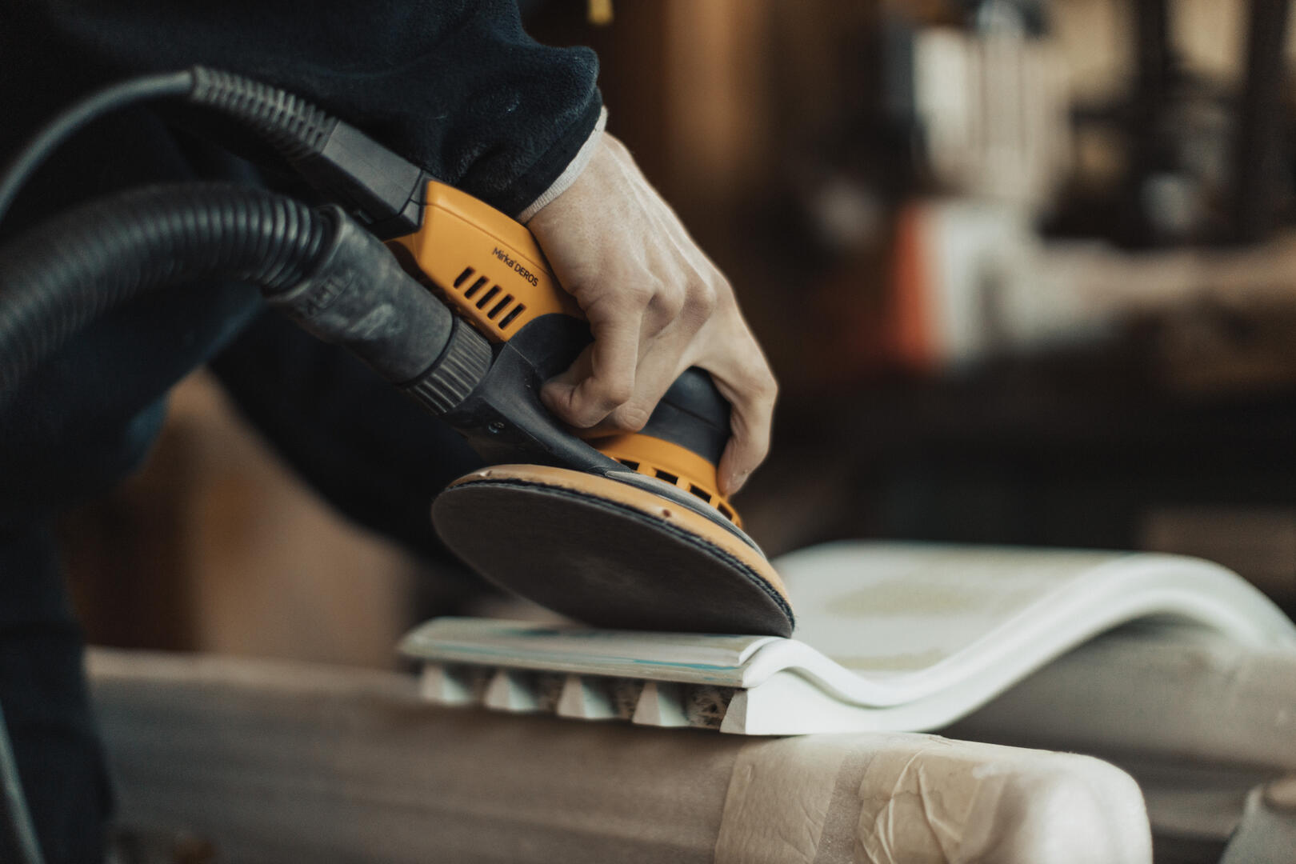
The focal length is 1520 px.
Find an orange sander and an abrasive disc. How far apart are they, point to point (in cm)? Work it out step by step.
Orange sander: at (570, 485), depth ≈ 56.6 cm
Abrasive disc: at (608, 554), depth ≈ 60.4 cm
Offset in the image plane ≈ 3.1 cm
Depth offset = 60.4 − 56.6 = 3.8 cm
Total distance = √(offset in the image plane² + depth offset²) = √(3.1² + 3.8²) = 4.9 cm
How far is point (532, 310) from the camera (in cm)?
61.8
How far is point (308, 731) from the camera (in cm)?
74.6
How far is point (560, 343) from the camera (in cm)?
63.3
